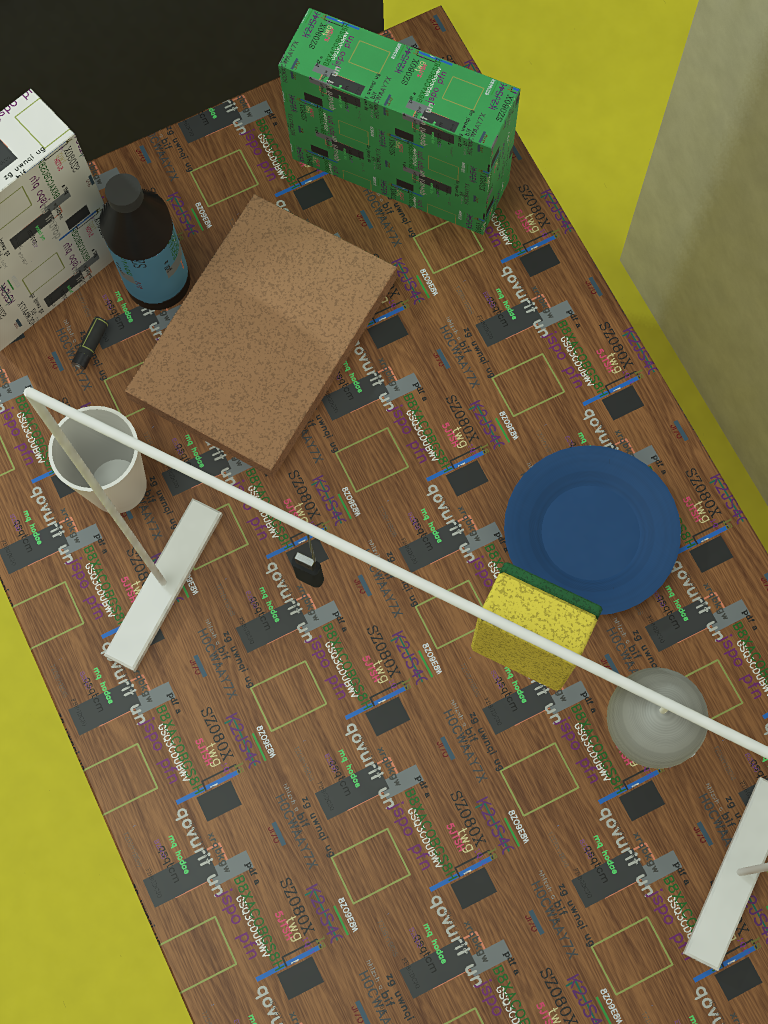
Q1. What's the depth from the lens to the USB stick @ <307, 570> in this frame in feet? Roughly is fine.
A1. 3 feet

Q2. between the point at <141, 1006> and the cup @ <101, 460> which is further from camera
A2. the point at <141, 1006>

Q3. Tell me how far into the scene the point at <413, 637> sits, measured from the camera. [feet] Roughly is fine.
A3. 4 feet

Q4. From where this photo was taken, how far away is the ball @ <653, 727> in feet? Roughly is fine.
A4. 3 feet

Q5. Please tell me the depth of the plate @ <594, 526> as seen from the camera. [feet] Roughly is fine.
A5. 4 feet

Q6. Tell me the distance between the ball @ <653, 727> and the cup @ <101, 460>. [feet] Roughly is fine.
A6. 2 feet

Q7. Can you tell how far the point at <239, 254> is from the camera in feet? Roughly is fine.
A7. 4 feet

